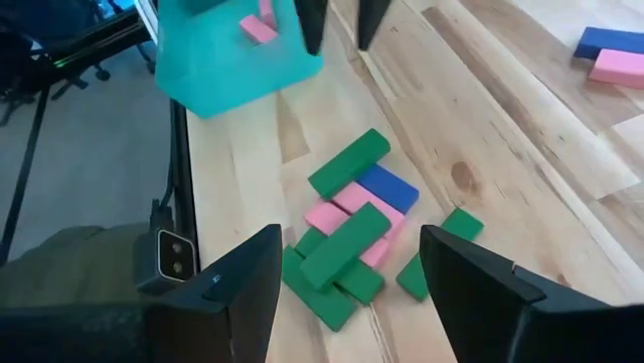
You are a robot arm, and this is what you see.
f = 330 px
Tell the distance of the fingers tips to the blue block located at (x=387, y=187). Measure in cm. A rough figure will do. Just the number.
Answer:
17
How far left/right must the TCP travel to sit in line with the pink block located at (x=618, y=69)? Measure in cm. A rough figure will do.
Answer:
right 23
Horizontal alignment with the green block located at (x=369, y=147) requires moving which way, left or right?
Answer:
right
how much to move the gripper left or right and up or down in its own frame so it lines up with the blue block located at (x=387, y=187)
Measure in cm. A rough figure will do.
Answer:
right 4, then down 4
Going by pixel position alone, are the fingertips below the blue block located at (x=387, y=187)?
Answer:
yes
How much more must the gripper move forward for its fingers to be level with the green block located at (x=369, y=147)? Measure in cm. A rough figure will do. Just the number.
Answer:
18
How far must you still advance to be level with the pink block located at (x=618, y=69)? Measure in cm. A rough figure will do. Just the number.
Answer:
19
